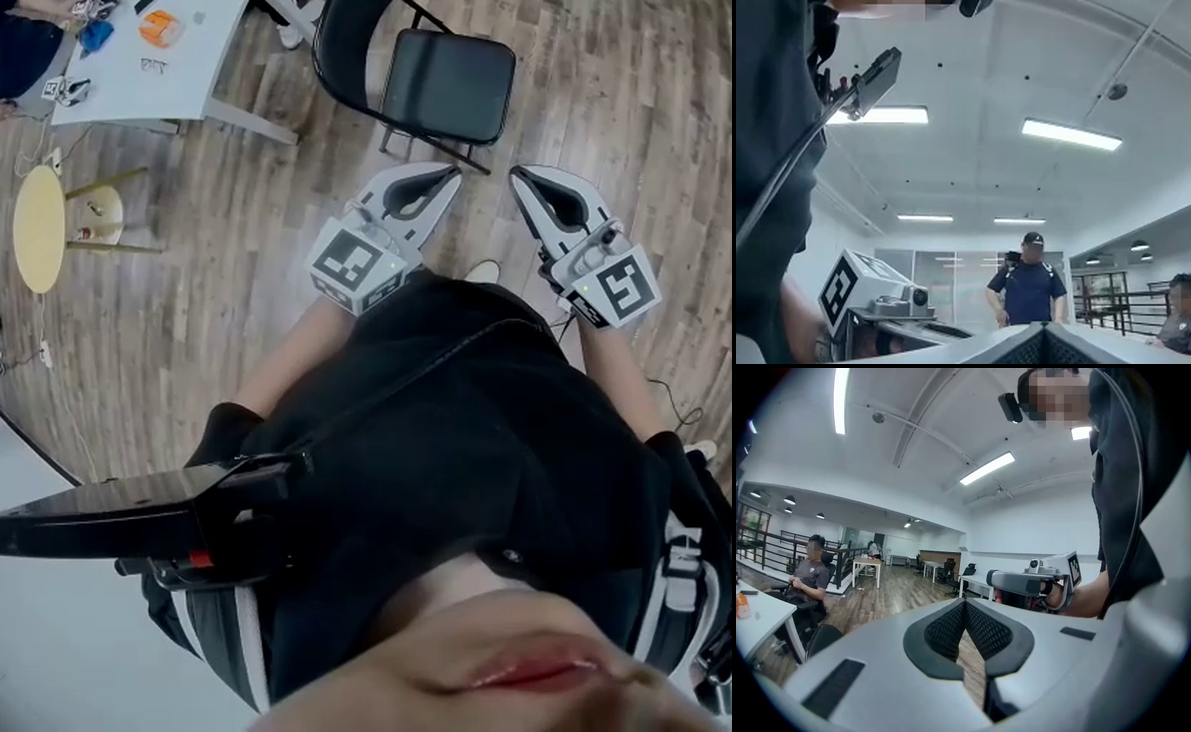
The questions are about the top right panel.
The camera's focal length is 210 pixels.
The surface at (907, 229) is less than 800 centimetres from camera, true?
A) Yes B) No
A
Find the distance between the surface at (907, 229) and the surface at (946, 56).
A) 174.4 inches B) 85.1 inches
A
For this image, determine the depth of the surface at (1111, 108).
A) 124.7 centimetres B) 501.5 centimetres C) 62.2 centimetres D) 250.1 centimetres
D
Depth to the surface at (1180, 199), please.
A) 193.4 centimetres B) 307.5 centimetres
A
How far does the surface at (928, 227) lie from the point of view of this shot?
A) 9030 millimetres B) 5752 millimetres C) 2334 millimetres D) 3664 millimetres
B
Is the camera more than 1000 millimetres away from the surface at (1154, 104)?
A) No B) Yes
B
